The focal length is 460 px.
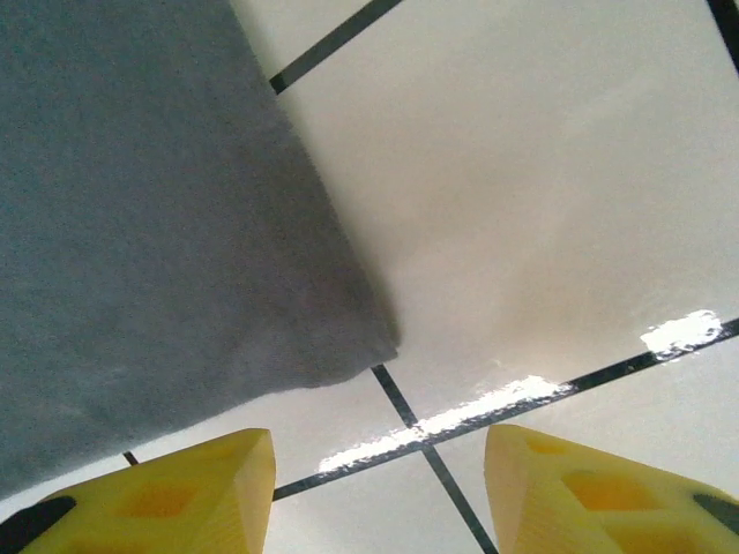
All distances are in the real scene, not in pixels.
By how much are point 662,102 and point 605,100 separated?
0.011 metres

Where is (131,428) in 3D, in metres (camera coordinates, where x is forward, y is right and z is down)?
(0.152, -0.080, 0.049)

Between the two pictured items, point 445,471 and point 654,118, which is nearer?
point 654,118

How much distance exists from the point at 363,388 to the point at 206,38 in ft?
0.319

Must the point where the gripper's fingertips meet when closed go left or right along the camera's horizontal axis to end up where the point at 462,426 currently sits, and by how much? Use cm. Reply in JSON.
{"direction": "right", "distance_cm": 2.3}

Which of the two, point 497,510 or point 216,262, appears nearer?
point 497,510

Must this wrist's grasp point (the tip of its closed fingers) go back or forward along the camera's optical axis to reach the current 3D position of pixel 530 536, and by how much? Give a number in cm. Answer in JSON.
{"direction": "back", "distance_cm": 2.4}

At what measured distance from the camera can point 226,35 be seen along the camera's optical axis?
107 millimetres

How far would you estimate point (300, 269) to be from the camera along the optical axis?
12.0 centimetres

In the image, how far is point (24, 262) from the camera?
0.142 meters

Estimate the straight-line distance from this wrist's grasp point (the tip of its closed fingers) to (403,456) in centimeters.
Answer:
4.2

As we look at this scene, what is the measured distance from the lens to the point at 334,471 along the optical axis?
0.453 ft

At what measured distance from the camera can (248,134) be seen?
0.113 metres

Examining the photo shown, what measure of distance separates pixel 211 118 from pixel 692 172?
0.110 m

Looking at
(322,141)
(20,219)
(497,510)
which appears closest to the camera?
(497,510)

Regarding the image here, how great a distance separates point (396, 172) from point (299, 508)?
110 mm

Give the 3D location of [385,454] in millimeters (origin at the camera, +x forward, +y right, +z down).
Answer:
(132, 5, 50)

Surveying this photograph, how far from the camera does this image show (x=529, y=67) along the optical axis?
9.5 cm

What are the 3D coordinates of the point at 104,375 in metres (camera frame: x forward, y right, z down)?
(0.147, -0.086, 0.031)

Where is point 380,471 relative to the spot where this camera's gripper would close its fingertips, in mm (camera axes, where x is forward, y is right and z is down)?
(41, 1, 22)

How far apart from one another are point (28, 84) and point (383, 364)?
0.403ft

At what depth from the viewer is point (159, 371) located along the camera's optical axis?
0.142m

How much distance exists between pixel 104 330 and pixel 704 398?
16.6 cm

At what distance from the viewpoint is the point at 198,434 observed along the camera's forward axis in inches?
5.79

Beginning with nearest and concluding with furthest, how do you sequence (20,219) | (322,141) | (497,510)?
(497,510) < (322,141) < (20,219)

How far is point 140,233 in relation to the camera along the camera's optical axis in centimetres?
12.8
